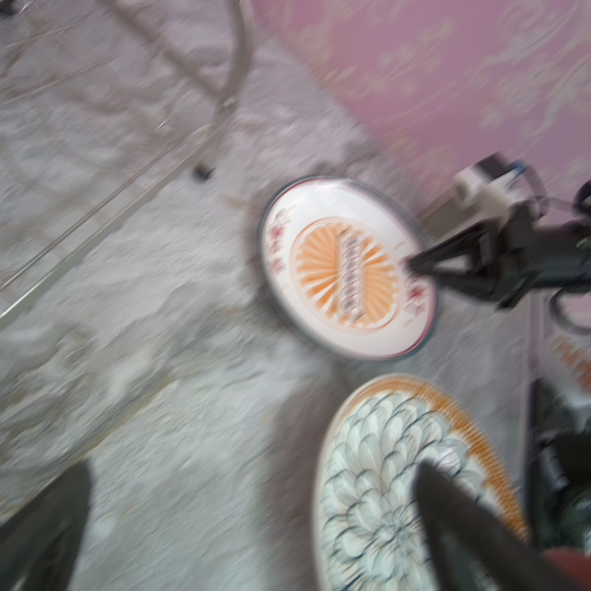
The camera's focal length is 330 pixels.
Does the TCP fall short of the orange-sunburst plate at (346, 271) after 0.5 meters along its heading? no
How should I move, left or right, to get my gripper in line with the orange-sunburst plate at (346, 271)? right
